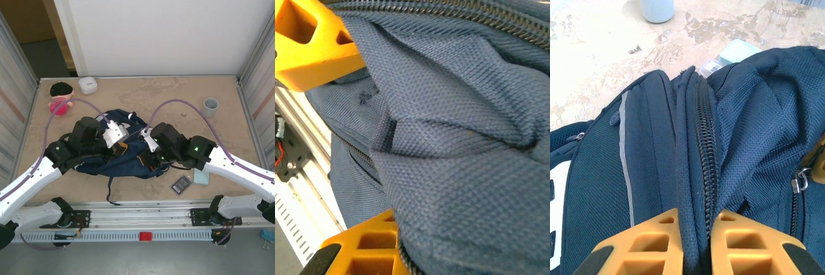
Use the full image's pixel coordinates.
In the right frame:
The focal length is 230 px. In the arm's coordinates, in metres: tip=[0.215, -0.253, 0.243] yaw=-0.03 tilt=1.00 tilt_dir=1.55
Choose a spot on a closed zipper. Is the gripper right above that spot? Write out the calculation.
Closed zipper: pixel (708, 155)
Going straight down, the gripper lands at: (698, 220)
Offset right in the image ≈ 0.004 m
Offset up in the image ≈ 0.019 m
Image right, in the arm's axes = (cos(yaw), sin(yaw)) = (cos(-0.03), sin(-0.03)) = (1.000, -0.030)
Image up, in the arm's axes = (-sin(yaw), cos(yaw)) = (0.030, 1.000)
Move = offset right * image right + offset up * image up = 0.004 * (1.000, -0.030) + 0.019 * (0.030, 1.000) = (0.005, 0.019) m
New position = tip + move = (0.215, -0.253) + (0.005, 0.019) = (0.220, -0.234) m
Length of the move = sqrt(0.005^2 + 0.019^2) = 0.01965 m
Lined up (within 0.02 m)? 0.01965 < 0.02, so yes
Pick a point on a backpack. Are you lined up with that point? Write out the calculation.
Backpack: pixel (759, 132)
Going straight down, the gripper lands at: (698, 220)
Offset right in the image ≈ 0.028 m
Offset up in the image ≈ 0.036 m
Image right, in the arm's axes = (cos(yaw), sin(yaw)) = (cos(-0.03), sin(-0.03)) = (1.000, -0.030)
Image up, in the arm's axes = (-sin(yaw), cos(yaw)) = (0.030, 1.000)
Move = offset right * image right + offset up * image up = 0.028 * (1.000, -0.030) + 0.036 * (0.030, 1.000) = (0.029, 0.035) m
New position = tip + move = (0.215, -0.253) + (0.029, 0.035) = (0.244, -0.218) m
Length of the move = sqrt(0.029^2 + 0.035^2) = 0.045 m
Lined up (within 0.02 m)? 0.045 >= 0.02, so no
